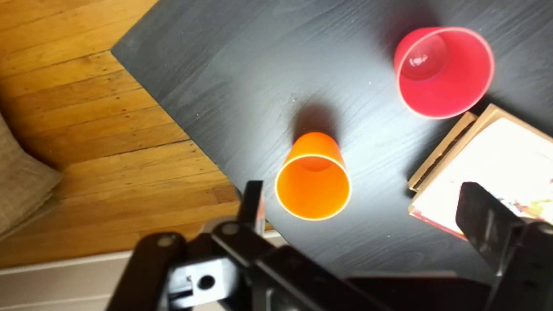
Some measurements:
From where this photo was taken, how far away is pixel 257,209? ~13.2 centimeters
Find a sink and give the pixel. No sink in view, so I can't say.
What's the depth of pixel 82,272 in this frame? ~119.4 centimeters
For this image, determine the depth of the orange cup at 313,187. ~41.6 centimeters
